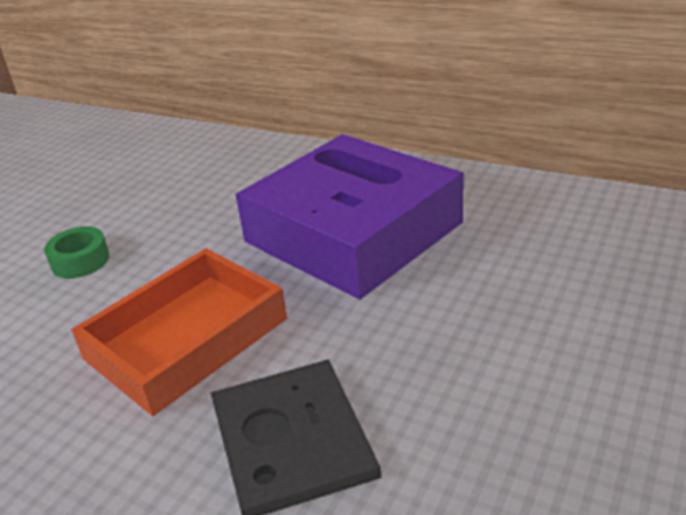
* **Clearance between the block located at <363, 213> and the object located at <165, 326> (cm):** 4.6 cm
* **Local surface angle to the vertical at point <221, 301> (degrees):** 90 deg
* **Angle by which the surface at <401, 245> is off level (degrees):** 90 deg
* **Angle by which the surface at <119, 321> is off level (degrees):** 89 deg
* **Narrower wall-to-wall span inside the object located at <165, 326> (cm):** 7.2 cm
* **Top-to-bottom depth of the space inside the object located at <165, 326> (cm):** 2.2 cm
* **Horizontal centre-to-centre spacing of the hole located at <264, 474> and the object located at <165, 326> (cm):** 14.2 cm
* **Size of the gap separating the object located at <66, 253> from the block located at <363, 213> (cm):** 11.2 cm
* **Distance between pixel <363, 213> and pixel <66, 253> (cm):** 25.6 cm
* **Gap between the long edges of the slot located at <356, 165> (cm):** 2.6 cm
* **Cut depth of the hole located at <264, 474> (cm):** 0.7 cm
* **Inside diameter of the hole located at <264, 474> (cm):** 1.3 cm
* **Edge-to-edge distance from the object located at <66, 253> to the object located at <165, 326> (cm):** 8.5 cm
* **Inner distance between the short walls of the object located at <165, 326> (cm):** 10.6 cm
